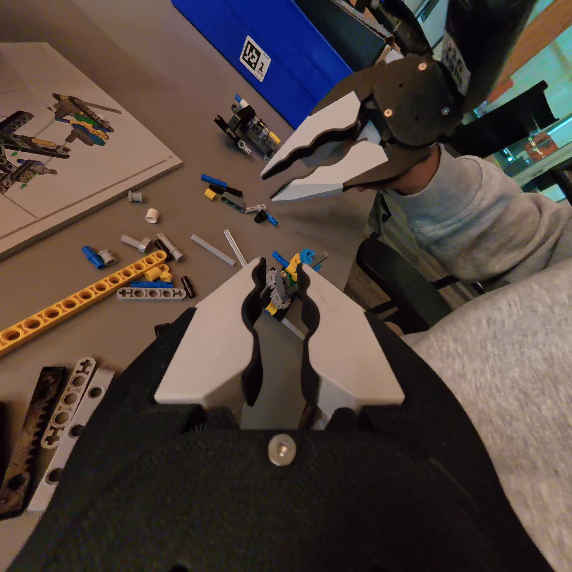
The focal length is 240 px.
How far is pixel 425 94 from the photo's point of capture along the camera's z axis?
188 mm

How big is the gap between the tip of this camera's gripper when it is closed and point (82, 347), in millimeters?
121

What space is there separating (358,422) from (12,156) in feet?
0.750

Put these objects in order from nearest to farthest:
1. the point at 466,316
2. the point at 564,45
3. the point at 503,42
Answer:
the point at 503,42 < the point at 466,316 < the point at 564,45

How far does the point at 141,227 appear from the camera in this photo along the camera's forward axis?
0.567 ft

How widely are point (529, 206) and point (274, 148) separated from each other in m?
0.288

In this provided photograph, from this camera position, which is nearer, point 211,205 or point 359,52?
point 211,205

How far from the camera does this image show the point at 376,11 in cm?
110.0

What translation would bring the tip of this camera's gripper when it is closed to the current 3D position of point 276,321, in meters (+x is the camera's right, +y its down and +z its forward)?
(-0.008, 0.044, 0.052)

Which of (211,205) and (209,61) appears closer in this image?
(211,205)

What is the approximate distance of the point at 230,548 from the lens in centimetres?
3.8

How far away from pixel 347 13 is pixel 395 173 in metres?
0.269

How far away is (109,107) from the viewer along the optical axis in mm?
195

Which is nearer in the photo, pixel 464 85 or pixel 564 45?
pixel 464 85

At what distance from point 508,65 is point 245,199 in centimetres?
275.9

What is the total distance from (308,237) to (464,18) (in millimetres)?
187

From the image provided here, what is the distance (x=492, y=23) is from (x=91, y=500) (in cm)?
23.3

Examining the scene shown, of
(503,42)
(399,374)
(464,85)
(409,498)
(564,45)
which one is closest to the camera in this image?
(409,498)

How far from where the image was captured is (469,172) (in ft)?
0.812

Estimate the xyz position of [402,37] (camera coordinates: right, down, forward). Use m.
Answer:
(0.540, -1.155, 1.113)

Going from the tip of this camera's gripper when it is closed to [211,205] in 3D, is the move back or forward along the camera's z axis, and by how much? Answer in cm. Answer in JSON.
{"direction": "forward", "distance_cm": 6.4}

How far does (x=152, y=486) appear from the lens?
4.5 centimetres

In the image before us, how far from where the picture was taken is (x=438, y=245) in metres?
0.308

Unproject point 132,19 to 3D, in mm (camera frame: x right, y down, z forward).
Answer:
(-168, -292, 263)

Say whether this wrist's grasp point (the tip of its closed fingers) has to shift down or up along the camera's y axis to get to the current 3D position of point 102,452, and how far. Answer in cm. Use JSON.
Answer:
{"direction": "down", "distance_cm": 5.1}

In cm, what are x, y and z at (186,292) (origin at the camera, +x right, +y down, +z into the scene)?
(-6.9, 0.4, 16.8)

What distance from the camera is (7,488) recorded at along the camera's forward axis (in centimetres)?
9.3
